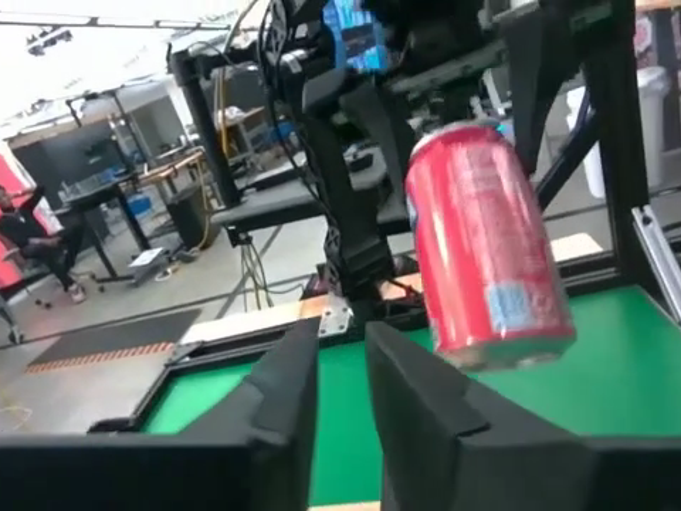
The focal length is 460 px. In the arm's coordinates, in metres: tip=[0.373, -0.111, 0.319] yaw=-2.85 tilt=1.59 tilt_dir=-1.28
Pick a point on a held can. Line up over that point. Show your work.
Held can: pixel (488, 243)
Where the gripper would land: below the image
Gap right in the image ≈ 0.070 m
Gap up in the image ≈ 0.105 m
Image right, in the arm's axes = (cos(yaw), sin(yaw)) = (cos(-2.85), sin(-2.85)) = (-0.958, -0.287)
Image up, in the arm's axes = (-sin(yaw), cos(yaw)) = (0.287, -0.958)
Move = gap right · image right + gap up · image up = 0.070 · (-0.958, -0.287) + 0.105 · (0.287, -0.958) = (-0.037, -0.121) m
New position = tip + move = (0.373, -0.111) + (-0.037, -0.121) = (0.336, -0.232) m
Length of the move = √((-0.037)² + (-0.121)²) = 0.127 m
Already lined up (within 0.02 m)? 0.127 ≥ 0.02, so no
